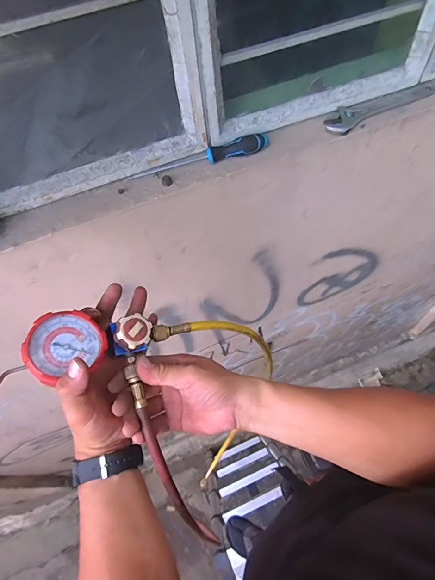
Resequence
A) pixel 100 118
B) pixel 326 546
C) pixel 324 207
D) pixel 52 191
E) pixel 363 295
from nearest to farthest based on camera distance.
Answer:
1. pixel 326 546
2. pixel 100 118
3. pixel 52 191
4. pixel 324 207
5. pixel 363 295

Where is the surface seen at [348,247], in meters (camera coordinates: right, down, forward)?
(0.404, -0.131, 1.102)

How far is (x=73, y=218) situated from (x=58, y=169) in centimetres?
8.6

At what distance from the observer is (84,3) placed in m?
0.457

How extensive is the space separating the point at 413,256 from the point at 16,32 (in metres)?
1.308

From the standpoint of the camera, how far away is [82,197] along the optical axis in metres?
0.664

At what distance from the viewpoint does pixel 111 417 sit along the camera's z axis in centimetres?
37.6

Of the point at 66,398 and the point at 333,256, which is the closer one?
the point at 66,398

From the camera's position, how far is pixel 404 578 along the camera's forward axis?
0.229 m

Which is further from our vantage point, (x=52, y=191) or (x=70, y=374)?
(x=52, y=191)

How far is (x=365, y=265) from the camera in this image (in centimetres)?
126.3

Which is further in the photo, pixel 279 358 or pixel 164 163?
pixel 279 358

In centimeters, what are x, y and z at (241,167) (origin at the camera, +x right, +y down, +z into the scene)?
(4.5, -22.6, 66.8)

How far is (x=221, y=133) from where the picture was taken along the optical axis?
26.00 inches

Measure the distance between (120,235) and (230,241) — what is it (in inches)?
10.65

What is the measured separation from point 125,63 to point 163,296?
548 mm

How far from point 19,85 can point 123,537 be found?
56.9 cm

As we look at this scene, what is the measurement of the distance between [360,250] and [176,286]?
60.9 centimetres

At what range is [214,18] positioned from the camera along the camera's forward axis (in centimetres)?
50.1

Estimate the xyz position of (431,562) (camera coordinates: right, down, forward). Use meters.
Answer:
(0.134, 0.170, 0.224)

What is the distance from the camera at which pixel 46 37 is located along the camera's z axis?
1.554ft

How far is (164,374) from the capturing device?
385 mm

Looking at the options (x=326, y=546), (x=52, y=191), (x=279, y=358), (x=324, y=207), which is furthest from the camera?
(x=279, y=358)
